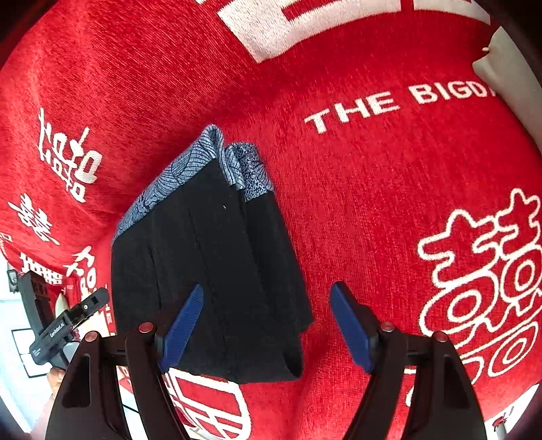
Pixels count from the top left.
depth difference (the spot at pixel (143, 269) farther than the pants at pixel (210, 271))	6 cm
camera range to the spot at pixel (432, 326)	11 cm
the spot at pixel (143, 148) depth (from camera)	20 cm
